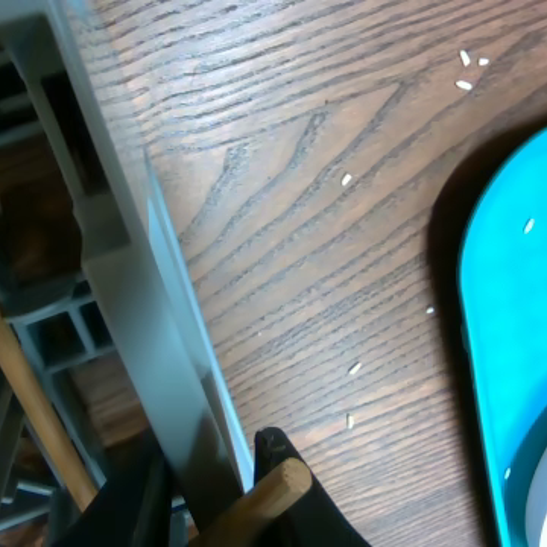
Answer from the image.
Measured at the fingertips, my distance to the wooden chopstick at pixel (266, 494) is 3 cm.
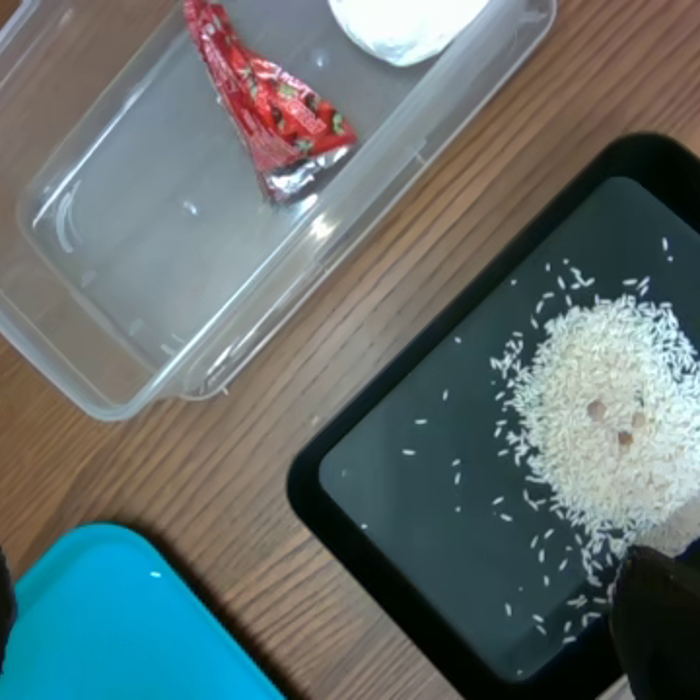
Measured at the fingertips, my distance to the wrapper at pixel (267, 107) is 33 cm.
